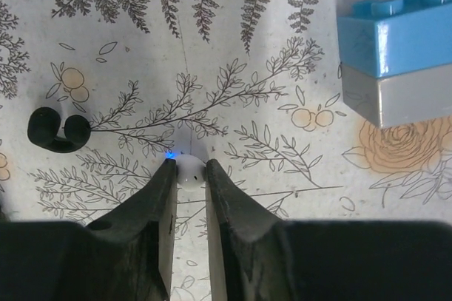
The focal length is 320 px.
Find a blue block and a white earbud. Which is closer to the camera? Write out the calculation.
Blue block: pixel (433, 27), depth ≈ 10.0 cm
White earbud: pixel (191, 167), depth ≈ 15.2 cm
Compare the depths: 10.0 < 15.2
Answer: blue block
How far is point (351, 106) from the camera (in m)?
0.14
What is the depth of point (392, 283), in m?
0.03
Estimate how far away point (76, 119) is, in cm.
14.3
